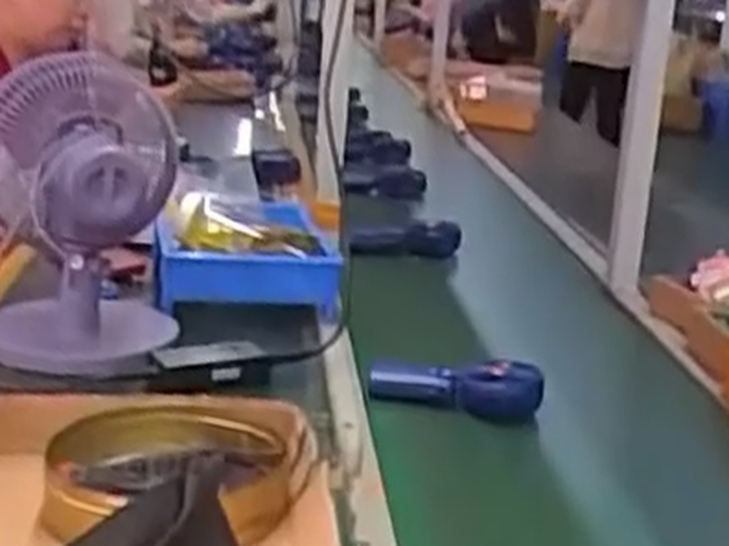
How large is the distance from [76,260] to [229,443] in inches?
11.10

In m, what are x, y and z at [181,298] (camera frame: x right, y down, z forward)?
(-0.202, 0.028, 1.342)

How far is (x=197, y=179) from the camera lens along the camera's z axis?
4.941 ft

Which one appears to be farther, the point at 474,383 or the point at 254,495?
the point at 474,383

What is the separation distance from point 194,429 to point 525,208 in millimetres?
1306

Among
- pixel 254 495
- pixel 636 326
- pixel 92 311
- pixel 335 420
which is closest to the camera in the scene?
pixel 254 495

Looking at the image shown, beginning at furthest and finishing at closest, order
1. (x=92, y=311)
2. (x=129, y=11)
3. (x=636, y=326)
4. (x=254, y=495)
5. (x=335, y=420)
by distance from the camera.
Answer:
(x=129, y=11), (x=636, y=326), (x=92, y=311), (x=335, y=420), (x=254, y=495)

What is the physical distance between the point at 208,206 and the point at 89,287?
0.619ft

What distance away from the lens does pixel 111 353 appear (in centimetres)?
117.0

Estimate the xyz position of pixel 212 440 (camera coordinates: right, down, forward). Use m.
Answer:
(-0.123, 0.136, 0.988)

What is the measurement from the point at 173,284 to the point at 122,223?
0.226 meters

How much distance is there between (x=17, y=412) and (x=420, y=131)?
190.0 cm

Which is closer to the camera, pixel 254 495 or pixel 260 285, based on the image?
pixel 254 495

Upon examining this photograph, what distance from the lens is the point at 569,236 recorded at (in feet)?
6.395

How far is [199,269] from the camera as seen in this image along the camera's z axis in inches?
52.50

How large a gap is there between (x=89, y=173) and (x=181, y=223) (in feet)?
0.870

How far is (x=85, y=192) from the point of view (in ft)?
3.686

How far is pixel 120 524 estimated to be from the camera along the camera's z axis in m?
0.686

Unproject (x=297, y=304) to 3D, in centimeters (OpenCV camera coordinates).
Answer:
(-7.7, 3.6, 138.5)

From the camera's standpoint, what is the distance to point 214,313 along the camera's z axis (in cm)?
133.6

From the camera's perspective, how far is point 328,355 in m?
1.271

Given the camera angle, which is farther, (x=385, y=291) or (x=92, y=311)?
(x=385, y=291)

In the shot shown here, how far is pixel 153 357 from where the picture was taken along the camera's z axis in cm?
116.4
